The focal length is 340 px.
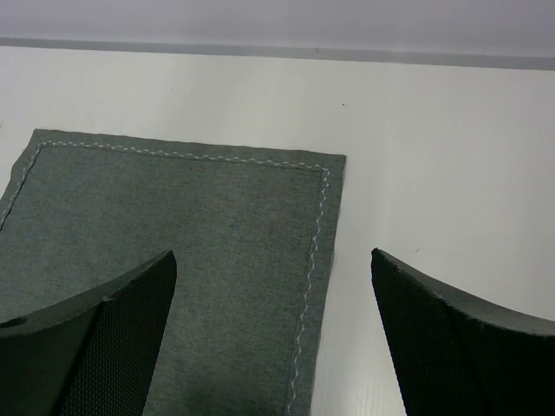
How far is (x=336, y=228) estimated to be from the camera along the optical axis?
40.9cm

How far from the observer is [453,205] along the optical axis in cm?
39.8

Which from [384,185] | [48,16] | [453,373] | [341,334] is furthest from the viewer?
[48,16]

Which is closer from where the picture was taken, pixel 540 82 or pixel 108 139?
pixel 540 82

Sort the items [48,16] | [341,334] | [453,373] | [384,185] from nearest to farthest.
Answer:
[453,373]
[341,334]
[384,185]
[48,16]

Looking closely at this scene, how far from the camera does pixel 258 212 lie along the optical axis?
43.2cm

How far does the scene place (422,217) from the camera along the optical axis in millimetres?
398

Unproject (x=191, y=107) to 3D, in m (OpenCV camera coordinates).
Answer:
(-0.127, -0.153, 0.509)

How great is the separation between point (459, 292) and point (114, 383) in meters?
0.098

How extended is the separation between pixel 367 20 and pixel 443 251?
33.2 cm

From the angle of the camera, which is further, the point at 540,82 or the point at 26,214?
the point at 26,214

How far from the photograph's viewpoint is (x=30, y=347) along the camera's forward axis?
61 mm

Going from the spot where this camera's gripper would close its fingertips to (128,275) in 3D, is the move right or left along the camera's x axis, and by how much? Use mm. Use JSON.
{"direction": "left", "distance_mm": 48}

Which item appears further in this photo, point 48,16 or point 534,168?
point 48,16

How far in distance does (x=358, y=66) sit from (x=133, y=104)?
0.347 m

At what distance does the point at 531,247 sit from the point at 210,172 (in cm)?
39.3

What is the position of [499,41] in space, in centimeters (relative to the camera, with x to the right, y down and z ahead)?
(31.2, -23.4, 46.8)

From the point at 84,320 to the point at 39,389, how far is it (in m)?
0.017

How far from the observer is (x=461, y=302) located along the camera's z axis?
8.8 cm

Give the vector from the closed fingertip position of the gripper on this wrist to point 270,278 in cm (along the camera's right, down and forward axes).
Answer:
(-0.5, 6.1, 25.1)

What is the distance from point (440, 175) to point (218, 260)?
29.0 cm

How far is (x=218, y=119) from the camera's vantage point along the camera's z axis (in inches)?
19.43

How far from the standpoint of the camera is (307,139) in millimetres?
459

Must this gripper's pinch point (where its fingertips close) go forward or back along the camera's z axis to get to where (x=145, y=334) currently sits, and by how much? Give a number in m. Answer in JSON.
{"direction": "back", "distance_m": 0.036}

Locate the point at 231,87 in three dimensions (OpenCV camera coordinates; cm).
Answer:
(-6.8, -18.4, 51.1)

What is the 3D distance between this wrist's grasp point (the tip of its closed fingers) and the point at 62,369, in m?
0.091

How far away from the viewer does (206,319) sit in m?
0.395
